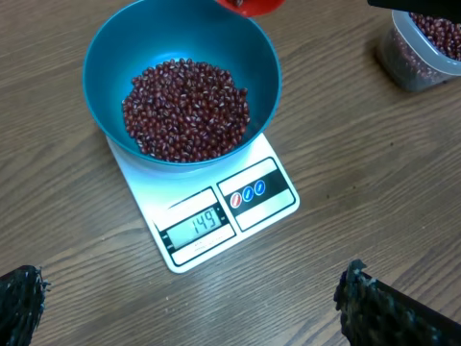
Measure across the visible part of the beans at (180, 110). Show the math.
True size ≈ 12.8 cm
Edges: (122, 110), (249, 110)
Size in pixels = 249 − 122 = 127 px
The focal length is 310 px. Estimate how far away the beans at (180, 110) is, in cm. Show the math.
Distance from the camera = focal length × true size / size in pixels = 310 × 12.8 / 127 = 31.2 cm
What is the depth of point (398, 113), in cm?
38.5
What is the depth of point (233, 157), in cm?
33.1
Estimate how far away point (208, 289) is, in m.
0.313
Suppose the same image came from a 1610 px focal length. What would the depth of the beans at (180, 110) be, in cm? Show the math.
Distance from the camera = focal length × true size / size in pixels = 1610 × 12.8 / 127 = 162.3 cm
